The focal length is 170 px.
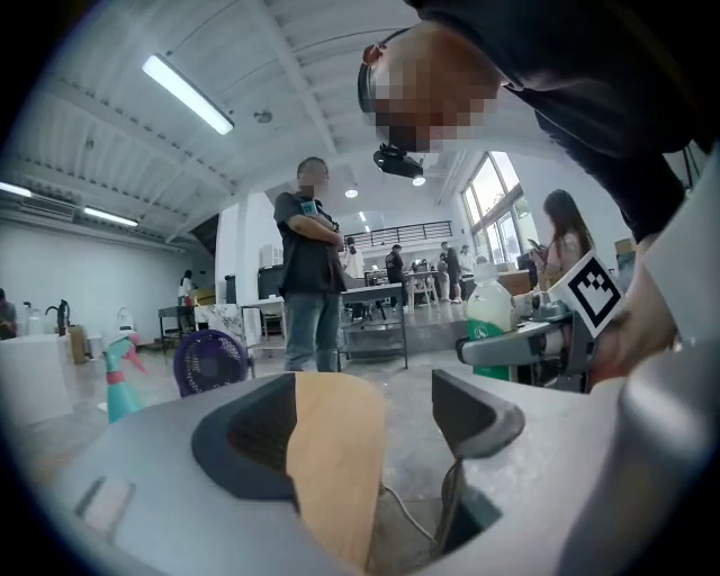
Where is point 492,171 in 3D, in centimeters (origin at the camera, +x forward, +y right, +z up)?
(377.2, 393.0, 360.6)

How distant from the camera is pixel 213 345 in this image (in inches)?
10.58

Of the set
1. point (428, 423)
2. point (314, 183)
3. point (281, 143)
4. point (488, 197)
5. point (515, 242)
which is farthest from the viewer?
point (488, 197)

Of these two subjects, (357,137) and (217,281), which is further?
(217,281)

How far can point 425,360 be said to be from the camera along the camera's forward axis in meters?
1.550

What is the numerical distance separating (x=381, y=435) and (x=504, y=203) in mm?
5896

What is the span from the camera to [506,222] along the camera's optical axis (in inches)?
153.44

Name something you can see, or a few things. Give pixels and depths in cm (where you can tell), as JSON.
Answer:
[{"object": "worktop", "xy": [332, 474]}, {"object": "bottle", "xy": [489, 327]}, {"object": "person", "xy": [309, 271], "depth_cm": 79.4}]

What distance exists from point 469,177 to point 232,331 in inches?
321.59

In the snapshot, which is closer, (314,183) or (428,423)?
(428,423)

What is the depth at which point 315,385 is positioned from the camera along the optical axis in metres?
0.414

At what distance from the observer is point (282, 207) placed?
2.581ft

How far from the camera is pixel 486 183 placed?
424.0 centimetres

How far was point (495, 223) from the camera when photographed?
437.0 centimetres

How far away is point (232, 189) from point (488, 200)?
6.781 meters

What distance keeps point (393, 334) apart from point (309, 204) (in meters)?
1.562

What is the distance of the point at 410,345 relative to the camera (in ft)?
6.056

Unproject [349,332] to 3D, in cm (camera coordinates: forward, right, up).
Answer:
(197.0, -15.5, -50.0)
